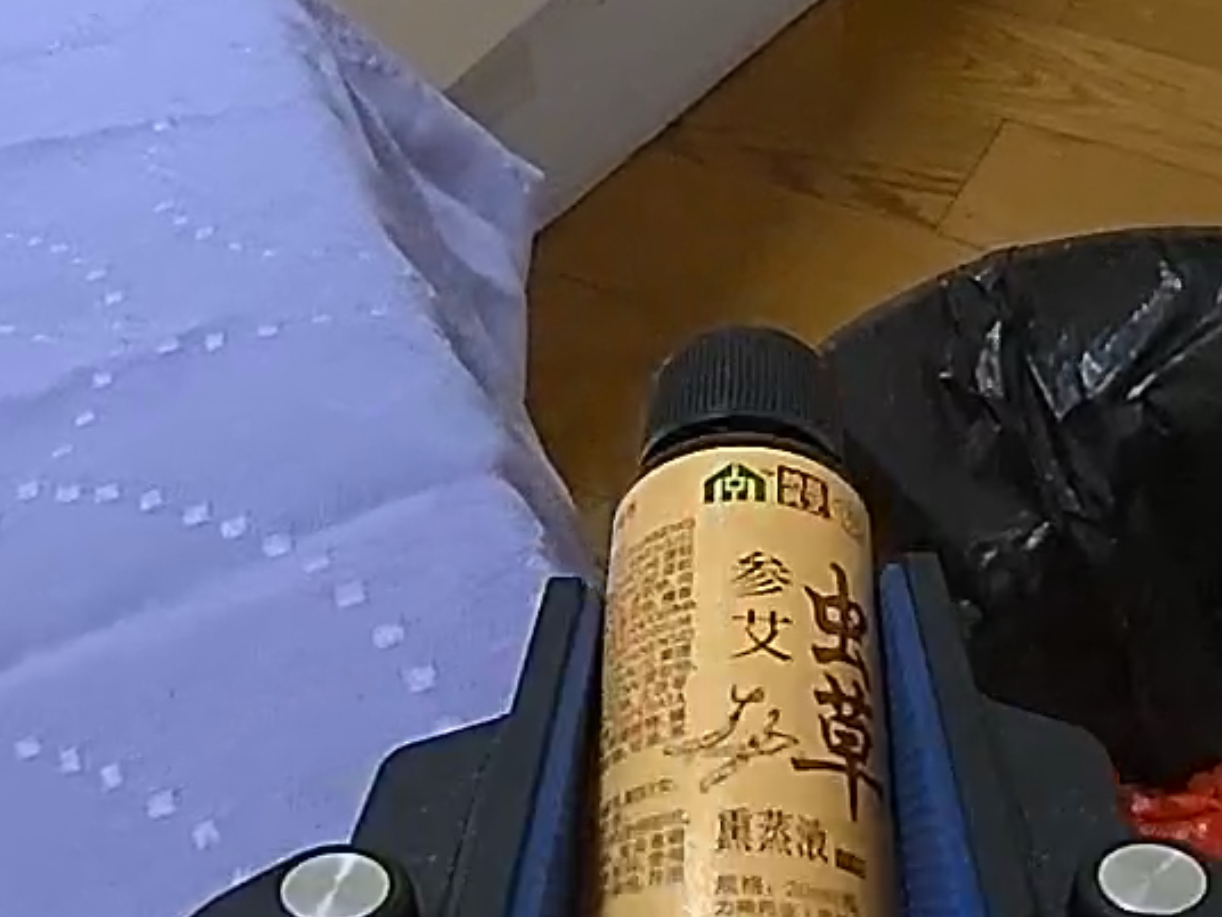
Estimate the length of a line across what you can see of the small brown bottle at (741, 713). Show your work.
Real span ≈ 2.1 cm
Endpoints: (595, 722), (880, 705)
Span in pixels = √((880 − 595)² + (722 − 705)²) = 286 px
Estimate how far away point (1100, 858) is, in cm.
7.9
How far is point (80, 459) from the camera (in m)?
0.199
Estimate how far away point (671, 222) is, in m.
1.225
